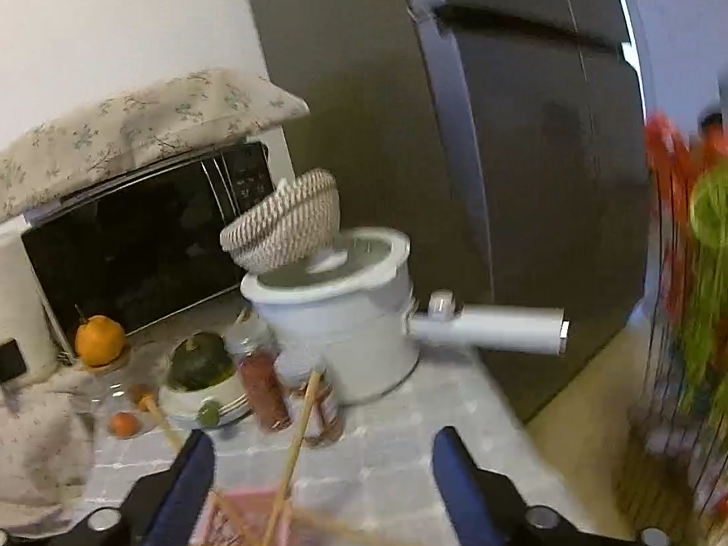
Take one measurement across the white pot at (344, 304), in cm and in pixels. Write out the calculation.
Real size ≈ 20.2 cm
Edge pixels: (383, 229), (417, 361)
Apparent size = √((417 - 383)² + (361 - 229)²) = 136 px
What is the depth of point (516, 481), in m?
0.381
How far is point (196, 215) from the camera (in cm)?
66.3
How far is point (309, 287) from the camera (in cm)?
49.6
